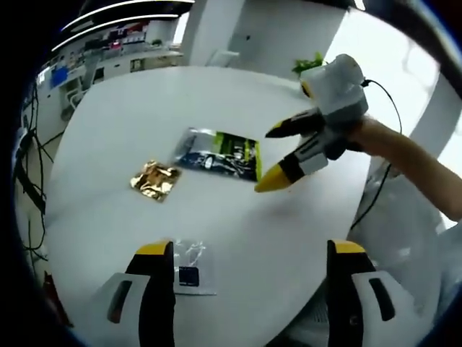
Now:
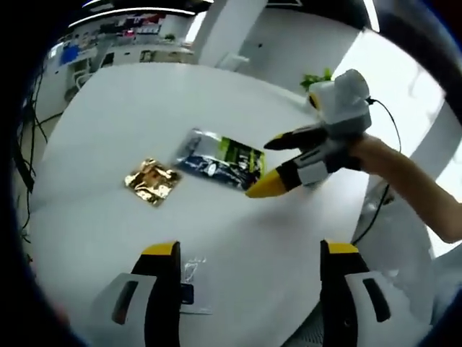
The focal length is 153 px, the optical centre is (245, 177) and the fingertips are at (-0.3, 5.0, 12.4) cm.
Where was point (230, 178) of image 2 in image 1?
[226, 168]
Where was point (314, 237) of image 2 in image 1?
[316, 220]
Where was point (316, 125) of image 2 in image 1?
[313, 110]
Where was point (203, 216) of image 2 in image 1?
[204, 206]
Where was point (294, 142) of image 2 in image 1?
[294, 128]
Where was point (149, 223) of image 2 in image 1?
[154, 219]
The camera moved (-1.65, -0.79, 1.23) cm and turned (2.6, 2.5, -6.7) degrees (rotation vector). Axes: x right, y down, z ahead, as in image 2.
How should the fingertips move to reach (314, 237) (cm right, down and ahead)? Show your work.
Match in image 1: (316, 220)
Lens distortion: too large to triangulate
Depth by eye ≈ 22.6 cm
Right of the camera ≈ 11.5 cm
Down from the camera ≈ 10.1 cm
From the fingertips = (right, down, depth) - fingertips = (11.5, 10.1, 22.6) - (-0.3, 5.0, 12.4) = (11.8, 5.1, 10.2) cm
Is that point where the fingertips would close? no
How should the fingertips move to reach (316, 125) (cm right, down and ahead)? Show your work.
Match in image 1: (313, 110)
Lens distortion: too large to triangulate
Depth by eye ≈ 21.7 cm
Right of the camera ≈ 11.3 cm
Down from the camera ≈ -8.3 cm
From the fingertips = (right, down, depth) - fingertips = (11.3, -8.3, 21.7) - (-0.3, 5.0, 12.4) = (11.6, -13.3, 9.3) cm
Is that point where the fingertips would close? no
